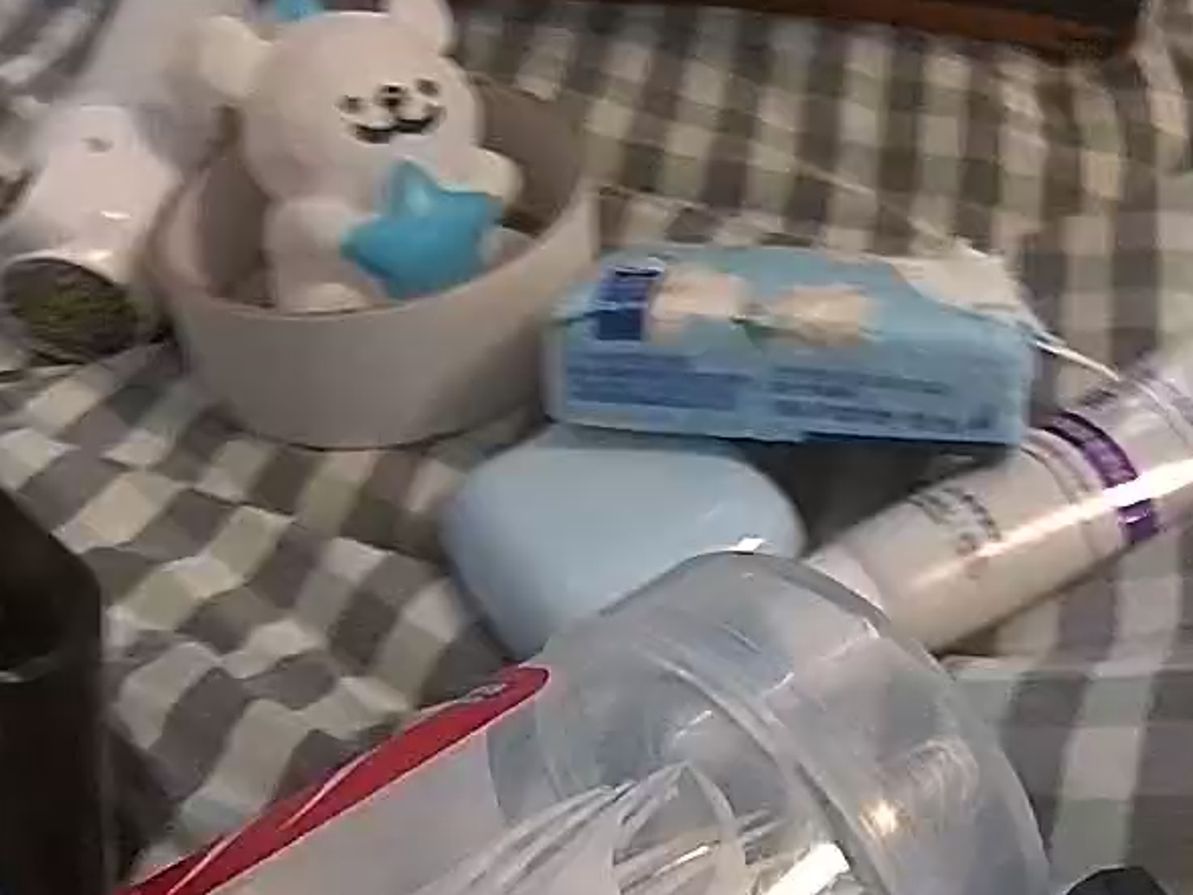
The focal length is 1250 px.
If an object sitting exactly at the photo's centre swapped places with the white handheld fan near (x=112, y=158), which way would that object move, right or left?
left
Which way, left or right, should the view swing so the shot moves off the white bear figurine near (x=387, y=124) and onto the white handheld fan near (x=112, y=158)?
left
An arrow drawn on the photo from the white bear figurine near (x=387, y=124) to the light blue tissue pack near (x=786, y=345) points which way horizontally, left or right?
right
Moving the light blue tissue pack near (x=786, y=345) which way, left or right, would make it more off-centre in the picture?
right
